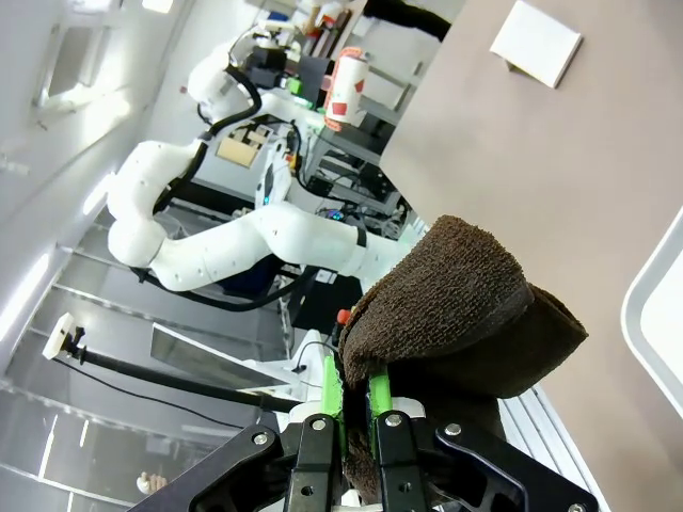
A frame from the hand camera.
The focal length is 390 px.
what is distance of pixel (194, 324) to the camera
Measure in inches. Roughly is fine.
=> 145 in
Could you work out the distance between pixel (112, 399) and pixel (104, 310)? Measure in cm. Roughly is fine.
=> 88 cm
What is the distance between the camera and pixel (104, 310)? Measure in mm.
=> 3196 mm
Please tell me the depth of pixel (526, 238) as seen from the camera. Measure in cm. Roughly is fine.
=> 50 cm
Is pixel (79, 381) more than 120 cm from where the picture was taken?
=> yes
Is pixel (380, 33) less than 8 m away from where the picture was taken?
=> yes
